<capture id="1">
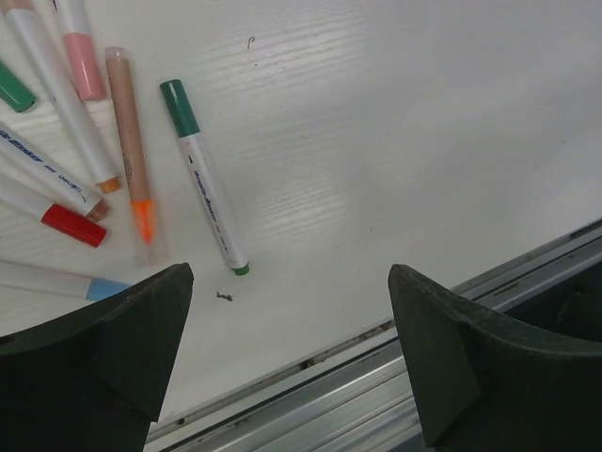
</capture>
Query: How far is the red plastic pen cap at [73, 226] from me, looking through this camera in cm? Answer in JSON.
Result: {"value_cm": 20.0}
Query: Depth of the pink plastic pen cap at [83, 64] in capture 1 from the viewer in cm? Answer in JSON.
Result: {"value_cm": 18.5}
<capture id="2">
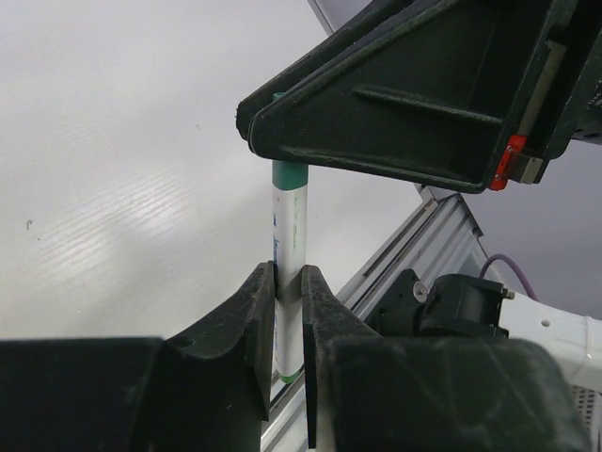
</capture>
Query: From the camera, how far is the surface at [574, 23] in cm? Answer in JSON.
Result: {"value_cm": 11.4}
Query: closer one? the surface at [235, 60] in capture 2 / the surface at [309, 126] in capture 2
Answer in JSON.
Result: {"value": "surface at [309, 126] in capture 2"}
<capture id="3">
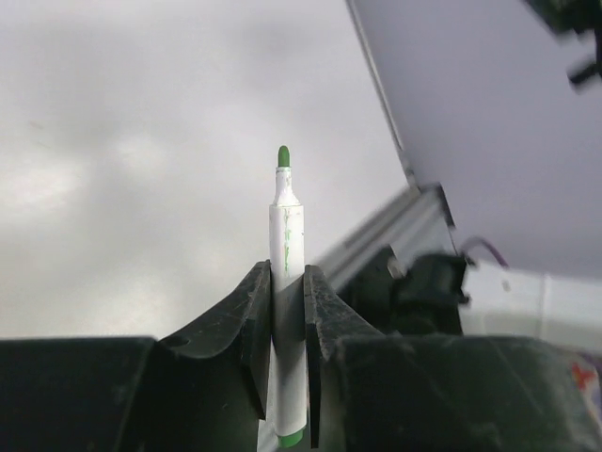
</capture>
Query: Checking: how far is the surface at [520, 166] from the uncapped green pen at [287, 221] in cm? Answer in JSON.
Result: {"value_cm": 56.8}
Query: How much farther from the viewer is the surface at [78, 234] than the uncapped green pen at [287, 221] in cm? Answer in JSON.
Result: {"value_cm": 13.5}
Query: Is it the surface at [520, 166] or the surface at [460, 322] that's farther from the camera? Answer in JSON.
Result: {"value": "surface at [520, 166]"}
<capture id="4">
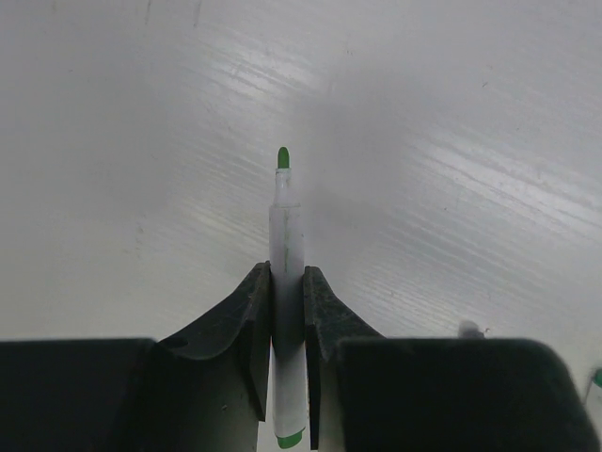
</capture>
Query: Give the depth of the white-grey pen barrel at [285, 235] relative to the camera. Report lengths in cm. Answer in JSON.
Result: {"value_cm": 14.3}
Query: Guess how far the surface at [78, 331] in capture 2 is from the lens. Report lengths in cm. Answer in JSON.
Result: {"value_cm": 27.2}
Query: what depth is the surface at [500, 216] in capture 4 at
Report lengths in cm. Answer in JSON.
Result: {"value_cm": 17.6}
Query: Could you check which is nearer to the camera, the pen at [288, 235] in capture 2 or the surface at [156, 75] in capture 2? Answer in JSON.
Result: {"value": "pen at [288, 235] in capture 2"}
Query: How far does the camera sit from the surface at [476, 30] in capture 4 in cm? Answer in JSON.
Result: {"value_cm": 15.5}
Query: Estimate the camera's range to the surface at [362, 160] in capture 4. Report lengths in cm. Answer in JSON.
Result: {"value_cm": 17.2}
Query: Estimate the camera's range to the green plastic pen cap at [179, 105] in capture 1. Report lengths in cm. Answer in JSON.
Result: {"value_cm": 20.4}
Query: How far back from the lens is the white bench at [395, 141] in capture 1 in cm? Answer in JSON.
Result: {"value_cm": 26.2}
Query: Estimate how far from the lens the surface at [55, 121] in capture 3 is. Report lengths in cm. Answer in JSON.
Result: {"value_cm": 26.4}
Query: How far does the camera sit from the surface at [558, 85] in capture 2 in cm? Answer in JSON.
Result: {"value_cm": 11.7}
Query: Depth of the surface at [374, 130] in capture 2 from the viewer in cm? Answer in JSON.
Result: {"value_cm": 11.6}
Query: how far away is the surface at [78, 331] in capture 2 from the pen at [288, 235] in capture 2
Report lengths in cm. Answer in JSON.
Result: {"value_cm": 22.2}
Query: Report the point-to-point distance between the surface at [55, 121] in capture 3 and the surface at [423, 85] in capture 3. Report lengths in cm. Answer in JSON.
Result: {"value_cm": 52.3}
